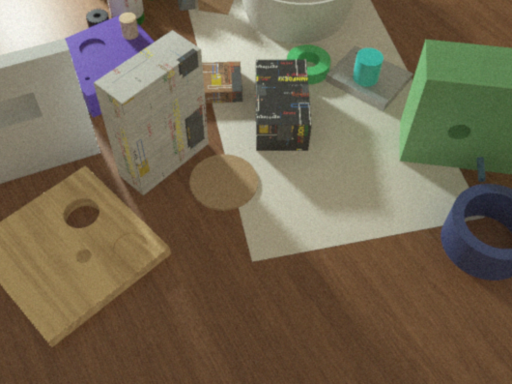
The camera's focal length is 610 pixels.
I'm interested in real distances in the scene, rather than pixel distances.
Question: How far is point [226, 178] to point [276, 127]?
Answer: 91 mm

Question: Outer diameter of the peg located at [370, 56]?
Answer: 37 mm

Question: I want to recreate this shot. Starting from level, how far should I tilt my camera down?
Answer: 54 degrees

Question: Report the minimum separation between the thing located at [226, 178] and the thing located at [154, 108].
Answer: 17 mm

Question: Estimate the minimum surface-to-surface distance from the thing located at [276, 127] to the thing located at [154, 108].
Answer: 64 mm

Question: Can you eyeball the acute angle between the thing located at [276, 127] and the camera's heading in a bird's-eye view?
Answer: 2 degrees

